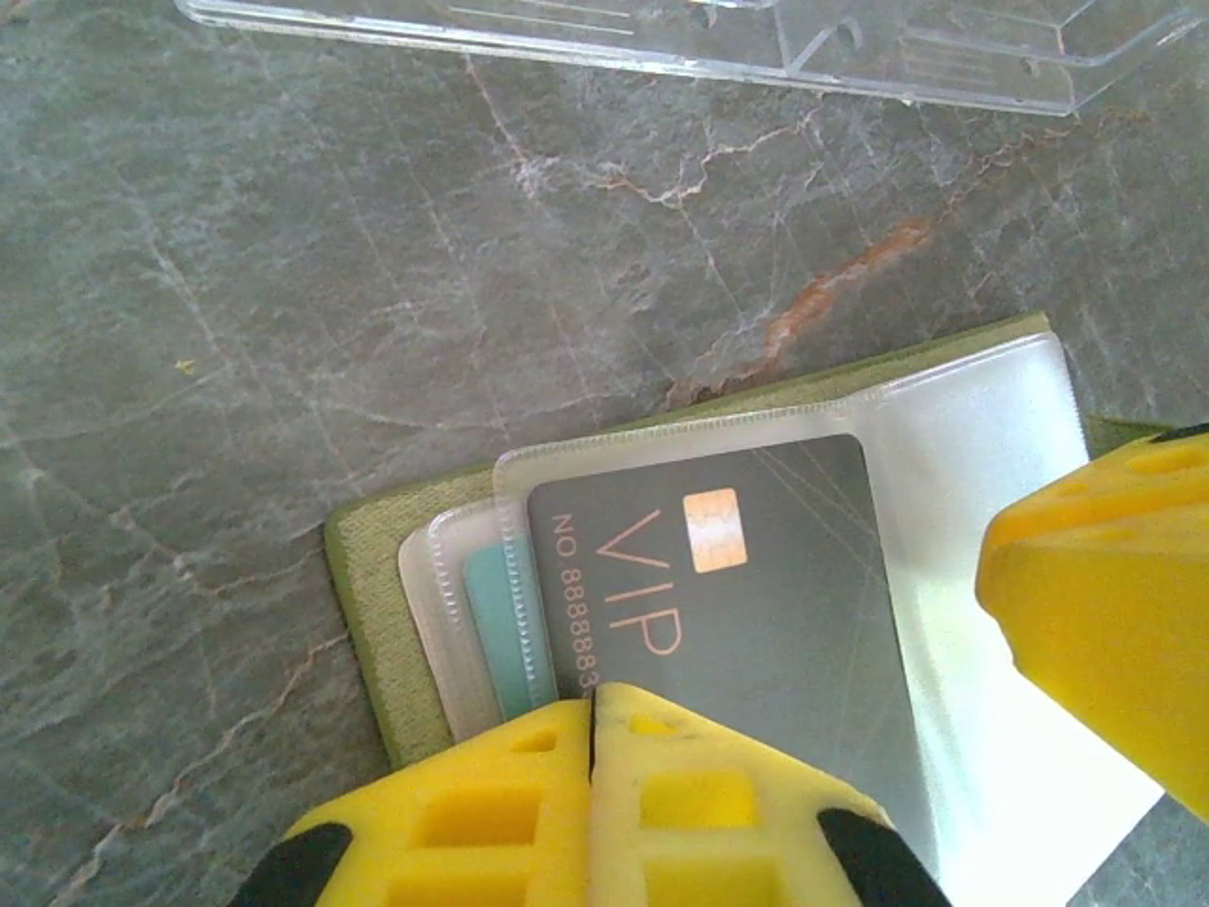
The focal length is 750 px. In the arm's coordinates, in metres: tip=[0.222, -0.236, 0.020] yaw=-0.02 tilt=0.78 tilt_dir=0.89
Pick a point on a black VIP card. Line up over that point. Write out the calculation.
Black VIP card: at (715, 584)
Spot straight below the gripper: (561, 713)
Offset right in the picture ≈ 0.020 m
Offset up in the picture ≈ 0.017 m
Picture right, in the arm's axes = (cos(yaw), sin(yaw)) = (cos(-0.02), sin(-0.02)) = (1.000, -0.020)
Picture up, in the arm's axes = (-sin(yaw), cos(yaw)) = (0.020, 1.000)
Move = offset right × picture right + offset up × picture up = 0.020 × (1.000, -0.020) + 0.017 × (0.020, 1.000) = (0.020, 0.017) m
Target = tip + move = (0.222, -0.236) + (0.020, 0.017) = (0.242, -0.219) m
Length of the move = √(0.020² + 0.017²) = 0.026 m
Lined up before moving (within 0.02 m)? 0.026 ≥ 0.02, so no
